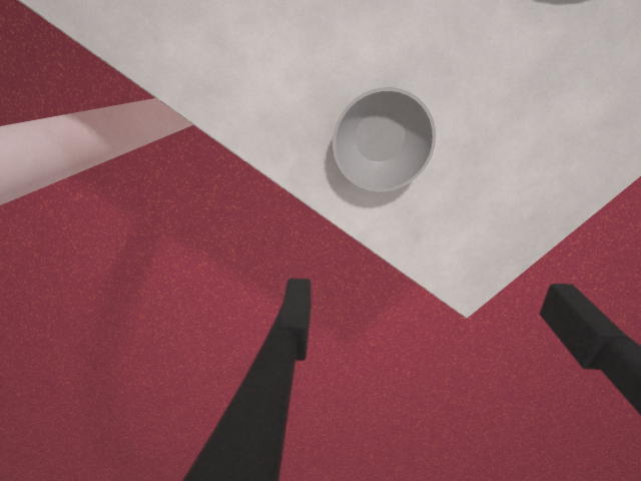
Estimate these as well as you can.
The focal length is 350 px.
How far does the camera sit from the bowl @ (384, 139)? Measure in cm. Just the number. 34.8
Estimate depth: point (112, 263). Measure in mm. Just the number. 1444
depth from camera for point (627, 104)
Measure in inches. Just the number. 12.9
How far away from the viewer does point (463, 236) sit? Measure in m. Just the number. 0.397
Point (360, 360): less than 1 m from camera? No
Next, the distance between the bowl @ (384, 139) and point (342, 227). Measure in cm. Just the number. 10.7
